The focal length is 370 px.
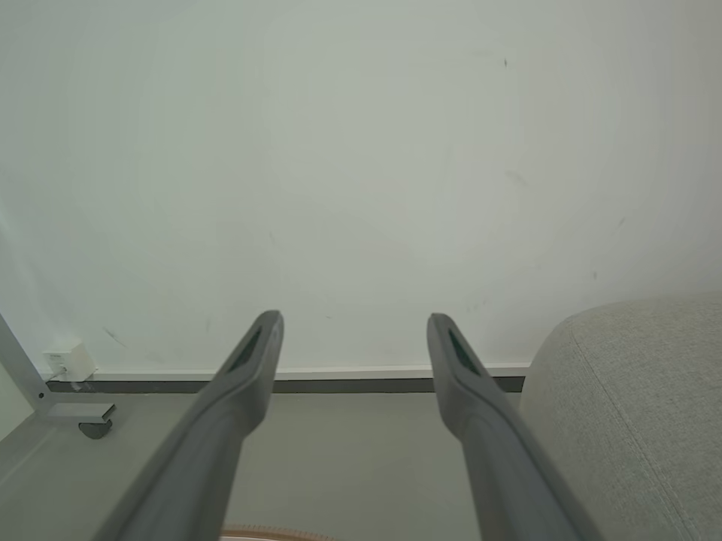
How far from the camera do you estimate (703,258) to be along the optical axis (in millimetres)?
580

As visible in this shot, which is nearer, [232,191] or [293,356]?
[232,191]

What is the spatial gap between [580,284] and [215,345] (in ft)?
2.461

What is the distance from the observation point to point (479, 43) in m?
0.517

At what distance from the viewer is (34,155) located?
693mm

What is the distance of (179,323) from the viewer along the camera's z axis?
810 millimetres

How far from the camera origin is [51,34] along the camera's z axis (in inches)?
23.48

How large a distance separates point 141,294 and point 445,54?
74.3 centimetres

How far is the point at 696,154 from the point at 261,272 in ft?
2.382

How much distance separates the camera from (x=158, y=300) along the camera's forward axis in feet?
2.594

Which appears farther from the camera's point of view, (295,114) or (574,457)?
(295,114)

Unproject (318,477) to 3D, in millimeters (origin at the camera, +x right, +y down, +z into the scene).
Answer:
(-77, 369, 627)

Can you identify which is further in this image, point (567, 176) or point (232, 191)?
point (232, 191)

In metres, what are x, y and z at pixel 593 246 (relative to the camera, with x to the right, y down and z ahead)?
(0.379, -0.040, 0.602)

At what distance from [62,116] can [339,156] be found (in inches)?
19.93

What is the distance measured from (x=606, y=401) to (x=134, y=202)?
0.792 m

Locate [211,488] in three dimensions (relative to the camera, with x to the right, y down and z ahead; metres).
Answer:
(-0.027, 0.039, 0.063)

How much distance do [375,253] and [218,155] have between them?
0.317 metres

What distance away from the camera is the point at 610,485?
0.259 m

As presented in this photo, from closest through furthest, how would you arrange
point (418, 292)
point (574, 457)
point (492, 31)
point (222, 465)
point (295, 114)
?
point (222, 465), point (574, 457), point (492, 31), point (295, 114), point (418, 292)

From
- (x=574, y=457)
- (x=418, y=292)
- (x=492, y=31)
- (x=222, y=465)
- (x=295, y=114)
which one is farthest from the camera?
(x=418, y=292)

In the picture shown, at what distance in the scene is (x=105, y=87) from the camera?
2.033 feet

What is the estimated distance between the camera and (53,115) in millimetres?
654
